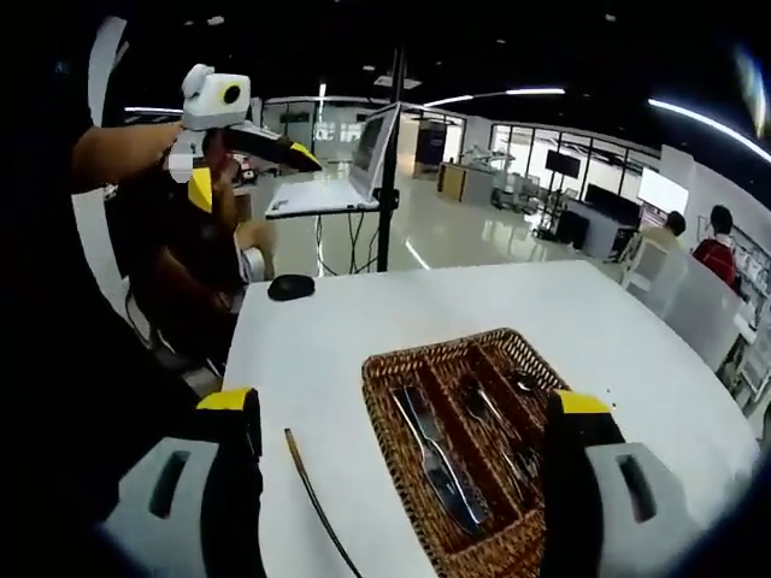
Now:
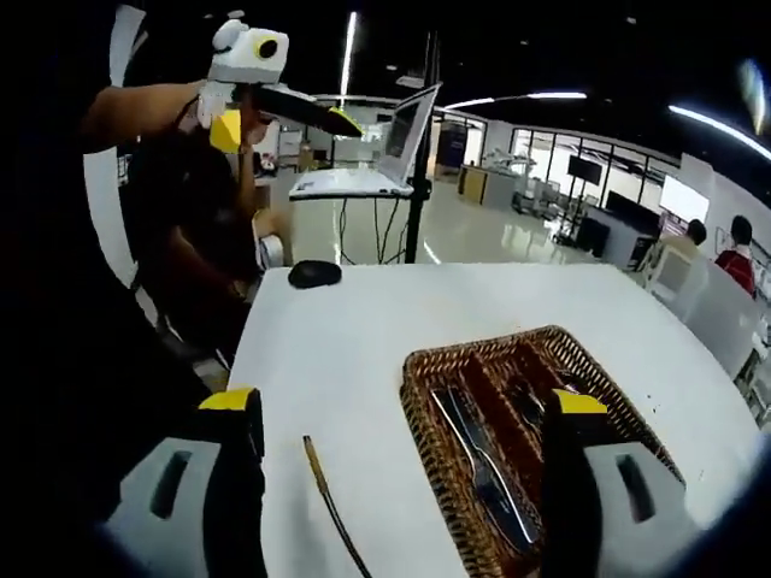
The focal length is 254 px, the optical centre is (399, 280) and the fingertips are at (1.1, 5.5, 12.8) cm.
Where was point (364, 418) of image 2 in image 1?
[333, 412]
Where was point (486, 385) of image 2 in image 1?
[434, 383]
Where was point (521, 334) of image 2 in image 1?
[470, 337]
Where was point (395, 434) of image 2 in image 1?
[356, 425]
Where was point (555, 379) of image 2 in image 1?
[500, 378]
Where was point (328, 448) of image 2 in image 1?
[305, 437]
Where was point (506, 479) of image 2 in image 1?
[453, 466]
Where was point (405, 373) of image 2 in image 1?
[363, 374]
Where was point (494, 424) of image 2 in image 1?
[443, 417]
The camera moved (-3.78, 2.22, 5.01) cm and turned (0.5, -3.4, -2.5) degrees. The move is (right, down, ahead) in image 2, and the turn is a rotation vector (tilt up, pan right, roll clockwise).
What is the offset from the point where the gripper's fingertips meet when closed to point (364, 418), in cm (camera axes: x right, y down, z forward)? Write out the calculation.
Match in image 1: (333, 412)
Lens distortion: too large to triangulate
Depth by eye ≈ 23.8 cm
Right of the camera ≈ -3.7 cm
Down from the camera ≈ 14.5 cm
Offset = (right, down, depth) - fingertips = (-3.7, 14.5, 23.8) - (1.1, 5.5, 12.8) = (-4.8, 9.0, 11.0) cm
Would closing now pinch that exact spot? no
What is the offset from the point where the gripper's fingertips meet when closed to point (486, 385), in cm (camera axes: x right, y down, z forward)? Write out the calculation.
Match in image 1: (434, 383)
Lens distortion: too large to triangulate
Depth by eye ≈ 24.9 cm
Right of the camera ≈ 9.4 cm
Down from the camera ≈ 11.5 cm
Offset = (right, down, depth) - fingertips = (9.4, 11.5, 24.9) - (1.1, 5.5, 12.8) = (8.3, 6.0, 12.1) cm
Would closing now pinch that exact spot? no
